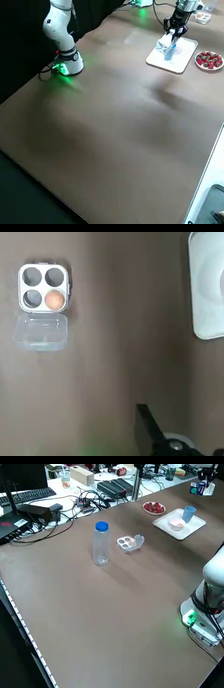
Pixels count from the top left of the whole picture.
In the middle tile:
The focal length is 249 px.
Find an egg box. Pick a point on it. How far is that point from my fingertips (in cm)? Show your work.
Where the fingertips would meet: pixel (63, 407), depth: about 15.6 cm
Egg box: pixel (42, 288), depth: about 52.9 cm
Ahead = object depth - fingertip depth = 52.9 - 15.6 = 37.3 cm
Right of the fingertips: about -6.4 cm
Down from the fingertips: about -13.2 cm
Total distance = sqrt(ahead^2 + right^2 + down^2) = sqrt(37.3^2 + (-6.4)^2 + (-13.2)^2) = 40.1 cm
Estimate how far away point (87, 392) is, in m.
0.624
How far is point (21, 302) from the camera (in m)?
0.535
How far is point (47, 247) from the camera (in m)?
0.534
